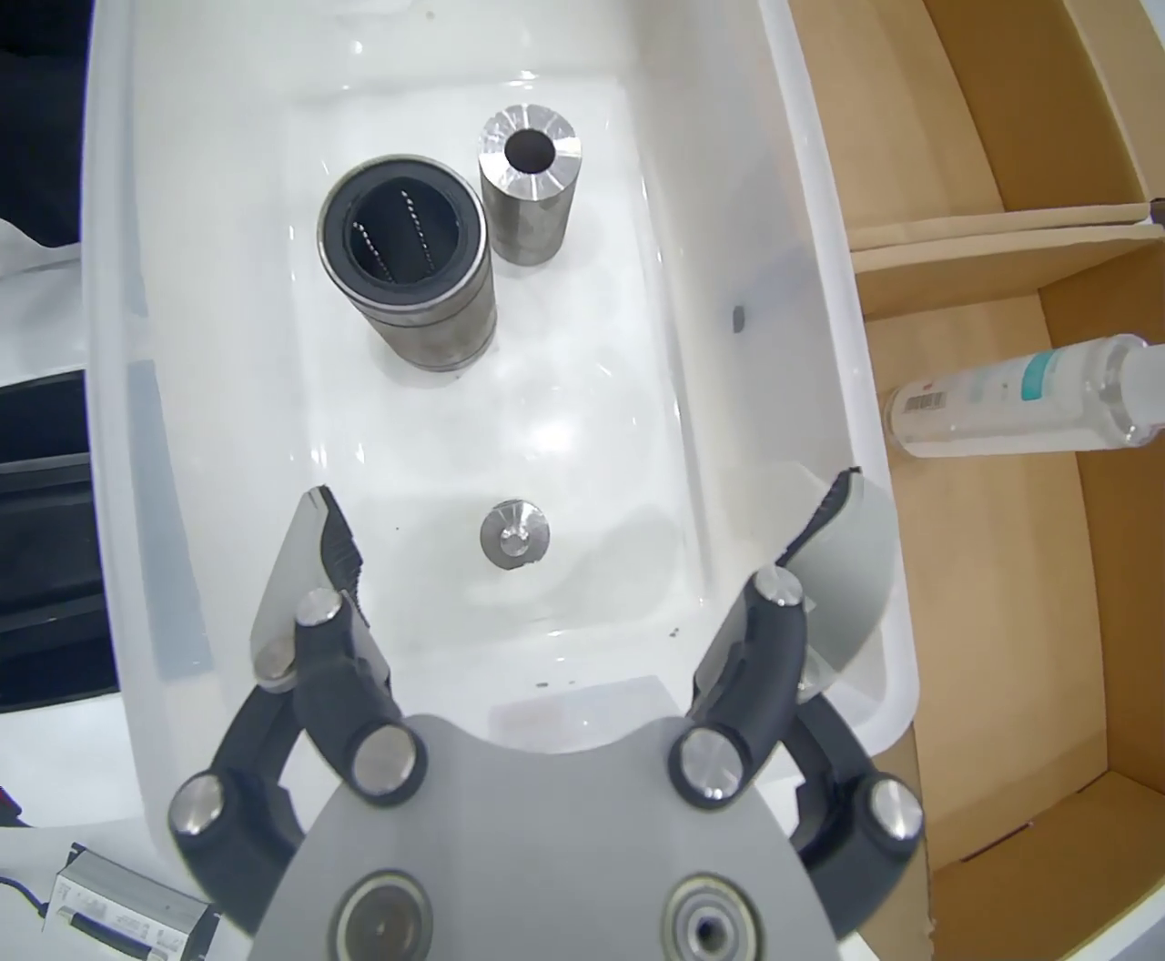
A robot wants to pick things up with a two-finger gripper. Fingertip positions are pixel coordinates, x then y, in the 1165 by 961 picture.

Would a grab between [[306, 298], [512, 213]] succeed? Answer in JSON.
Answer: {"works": true}

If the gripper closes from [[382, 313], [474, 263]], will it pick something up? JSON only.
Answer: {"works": false, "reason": "too_narrow"}

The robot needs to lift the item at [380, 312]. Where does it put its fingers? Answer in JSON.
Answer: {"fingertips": [[326, 314], [513, 237]]}

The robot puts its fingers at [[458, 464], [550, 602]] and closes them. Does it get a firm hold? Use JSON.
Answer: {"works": true}

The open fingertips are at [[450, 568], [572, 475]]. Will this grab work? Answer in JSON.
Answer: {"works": true}

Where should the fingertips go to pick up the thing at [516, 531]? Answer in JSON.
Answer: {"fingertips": [[459, 522], [572, 531]]}

